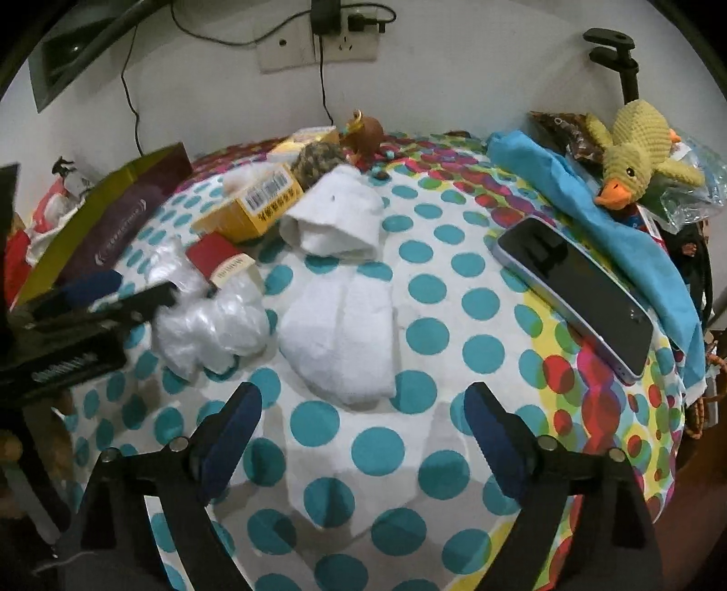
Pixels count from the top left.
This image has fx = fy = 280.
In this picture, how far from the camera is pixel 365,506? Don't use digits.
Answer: Four inches.
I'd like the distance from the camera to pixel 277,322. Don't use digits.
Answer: Six inches.
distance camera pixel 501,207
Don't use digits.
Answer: Nine inches.
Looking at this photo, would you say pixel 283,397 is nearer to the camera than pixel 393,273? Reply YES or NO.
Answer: YES.
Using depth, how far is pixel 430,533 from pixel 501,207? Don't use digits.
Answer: Ten inches.
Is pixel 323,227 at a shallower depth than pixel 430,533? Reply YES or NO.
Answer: NO.
